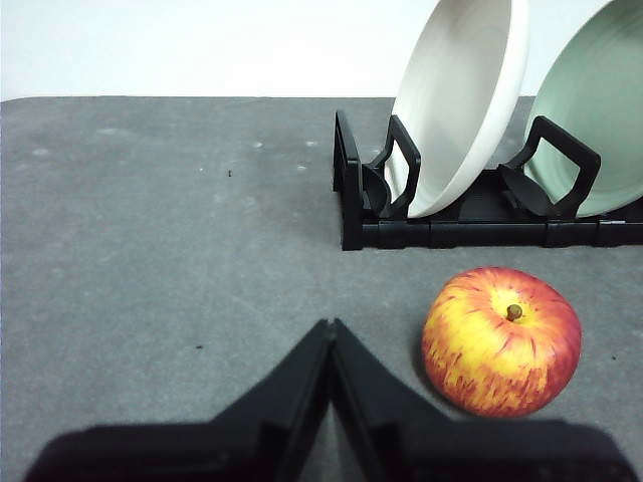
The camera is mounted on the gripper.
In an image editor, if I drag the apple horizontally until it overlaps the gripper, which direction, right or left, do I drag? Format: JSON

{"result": "left"}

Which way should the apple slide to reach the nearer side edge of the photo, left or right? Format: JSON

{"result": "right"}

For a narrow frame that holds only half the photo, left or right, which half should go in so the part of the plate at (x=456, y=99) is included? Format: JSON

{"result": "right"}

